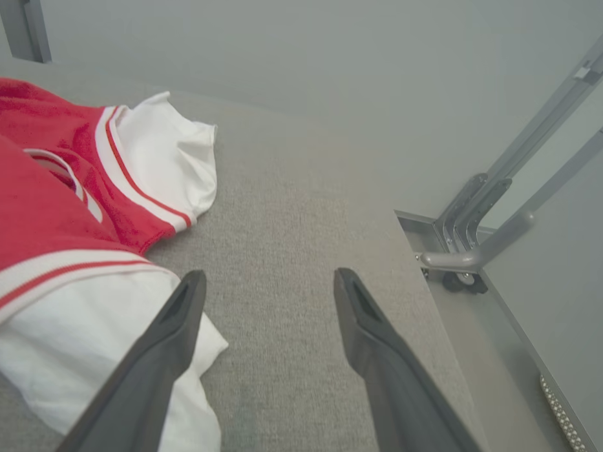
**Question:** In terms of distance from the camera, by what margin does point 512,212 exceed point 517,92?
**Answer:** 190 millimeters

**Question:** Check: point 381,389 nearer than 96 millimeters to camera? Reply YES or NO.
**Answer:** YES

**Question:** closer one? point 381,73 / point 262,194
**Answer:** Point 262,194

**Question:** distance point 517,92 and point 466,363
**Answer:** 545 millimeters

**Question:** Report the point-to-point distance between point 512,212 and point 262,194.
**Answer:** 812 millimeters

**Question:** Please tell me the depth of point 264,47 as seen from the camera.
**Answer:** 592 millimeters

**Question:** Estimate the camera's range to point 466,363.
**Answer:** 666 millimeters

